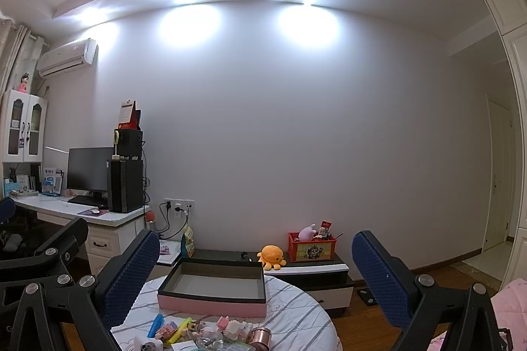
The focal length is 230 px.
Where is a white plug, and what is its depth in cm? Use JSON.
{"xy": [148, 348], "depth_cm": 29.7}
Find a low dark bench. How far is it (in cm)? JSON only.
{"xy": [311, 265], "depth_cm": 141.5}
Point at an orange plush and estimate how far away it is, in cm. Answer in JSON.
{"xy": [273, 256], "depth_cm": 140.3}
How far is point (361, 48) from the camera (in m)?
1.712
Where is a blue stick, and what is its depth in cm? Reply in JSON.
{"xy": [155, 325], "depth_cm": 38.6}
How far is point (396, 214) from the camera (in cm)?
171.7
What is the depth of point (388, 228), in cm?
171.6
